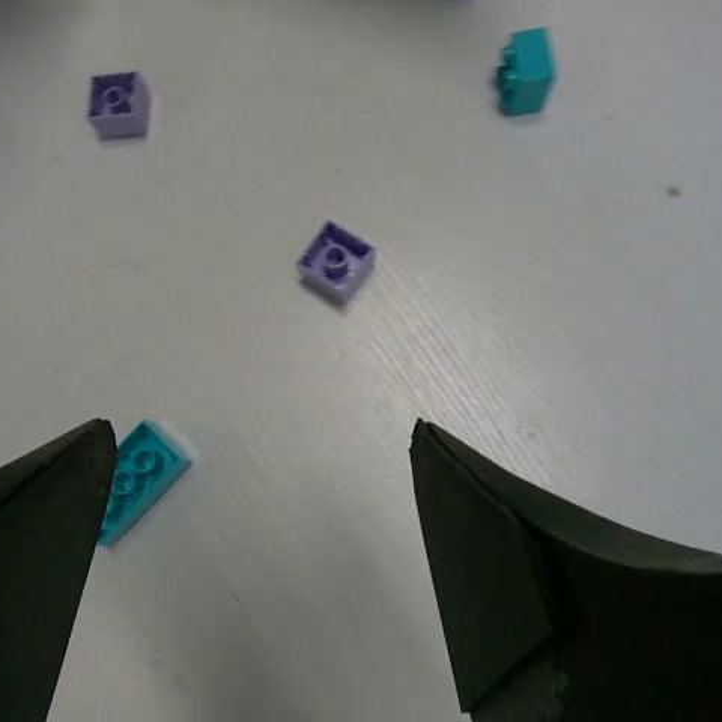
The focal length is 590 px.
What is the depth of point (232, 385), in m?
0.339
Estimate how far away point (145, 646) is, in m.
0.317
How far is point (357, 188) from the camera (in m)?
0.351
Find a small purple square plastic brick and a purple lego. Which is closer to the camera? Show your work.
Small purple square plastic brick: pixel (118, 97), depth ≈ 37.2 cm
Purple lego: pixel (336, 263), depth ≈ 33.7 cm
Compare the depths: 33.7 < 37.2
Answer: purple lego
